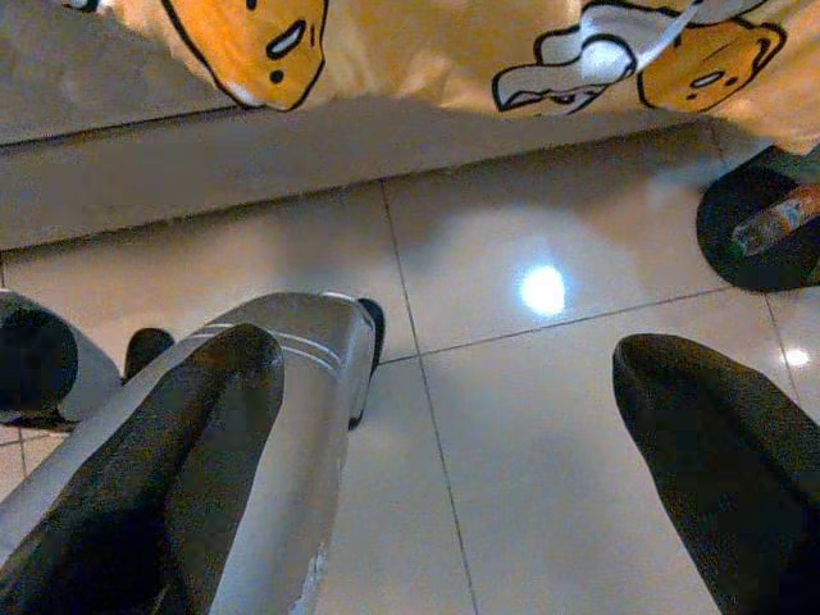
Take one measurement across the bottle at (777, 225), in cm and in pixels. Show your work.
Real size ~ 4.1 cm
Edge pixels: (767, 209), (785, 236)
Size in pixels = sqrt((785 - 767)**2 + (236 - 209)**2) = 32 px
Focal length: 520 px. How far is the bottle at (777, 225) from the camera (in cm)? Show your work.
Distance from the camera = focal length * real size / size in pixels = 520 * 4.1 / 32 = 66.6 cm
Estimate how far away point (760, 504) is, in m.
0.064
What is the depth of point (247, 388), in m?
0.084
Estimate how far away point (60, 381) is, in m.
0.399
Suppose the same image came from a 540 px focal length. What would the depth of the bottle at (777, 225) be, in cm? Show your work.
Distance from the camera = focal length * real size / size in pixels = 540 * 4.1 / 32 = 69.2 cm
